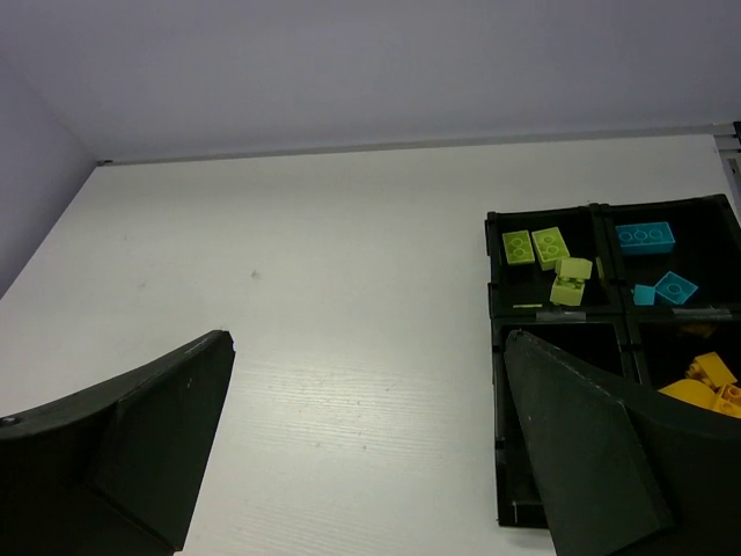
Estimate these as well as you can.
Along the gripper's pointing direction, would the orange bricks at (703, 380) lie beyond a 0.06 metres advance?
yes
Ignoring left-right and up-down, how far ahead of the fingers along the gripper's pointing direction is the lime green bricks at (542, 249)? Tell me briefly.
0.30 metres from the fingertips.
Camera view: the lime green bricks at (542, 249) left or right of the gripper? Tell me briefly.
Confirmed: right.
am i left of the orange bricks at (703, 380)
yes
